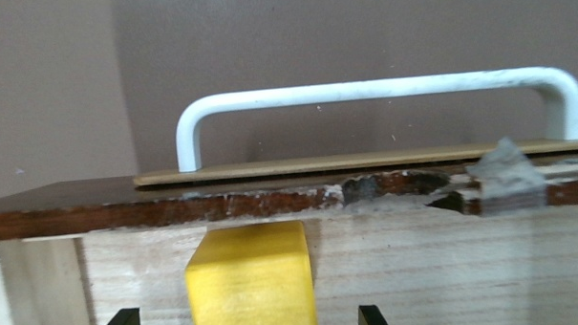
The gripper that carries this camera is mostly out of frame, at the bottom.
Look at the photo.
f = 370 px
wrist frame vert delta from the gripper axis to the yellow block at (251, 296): Up: 2.0 cm
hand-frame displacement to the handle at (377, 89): Right: 5.1 cm / up: 9.6 cm / back: 1.1 cm
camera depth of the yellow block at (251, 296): 13.4 cm
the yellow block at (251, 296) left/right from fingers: Right: 0.2 cm
